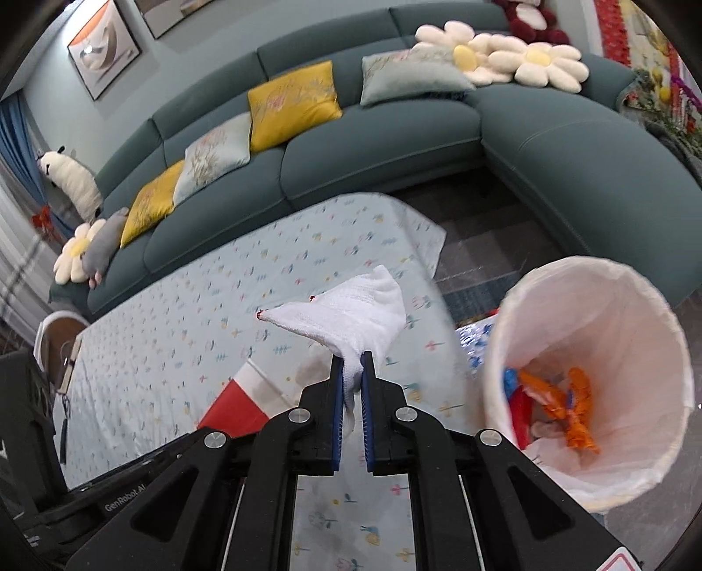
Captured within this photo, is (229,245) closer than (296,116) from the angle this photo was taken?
Yes

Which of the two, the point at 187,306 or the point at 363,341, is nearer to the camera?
the point at 363,341

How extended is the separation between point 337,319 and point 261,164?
929 millimetres

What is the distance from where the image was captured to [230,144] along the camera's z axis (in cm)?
90.3

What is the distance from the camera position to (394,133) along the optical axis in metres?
0.72

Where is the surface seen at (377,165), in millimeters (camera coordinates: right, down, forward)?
(74, -396, 764)

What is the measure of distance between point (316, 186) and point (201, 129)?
88.7 cm

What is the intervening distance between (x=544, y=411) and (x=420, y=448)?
34.3cm

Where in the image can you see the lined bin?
(614, 308)

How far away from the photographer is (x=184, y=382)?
318 mm

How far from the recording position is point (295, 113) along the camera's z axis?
0.86 metres

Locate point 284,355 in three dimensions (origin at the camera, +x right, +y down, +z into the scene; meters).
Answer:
(-0.076, 0.067, 0.293)

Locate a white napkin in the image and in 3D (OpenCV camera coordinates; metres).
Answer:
(351, 312), at (-0.001, 0.009, 0.146)

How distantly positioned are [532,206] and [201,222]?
1.06 metres

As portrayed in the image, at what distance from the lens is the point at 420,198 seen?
106.2cm

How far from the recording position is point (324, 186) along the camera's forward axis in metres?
0.79

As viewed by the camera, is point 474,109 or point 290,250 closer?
point 290,250

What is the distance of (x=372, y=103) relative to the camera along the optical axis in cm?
82.8

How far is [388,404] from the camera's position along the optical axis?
0.09m
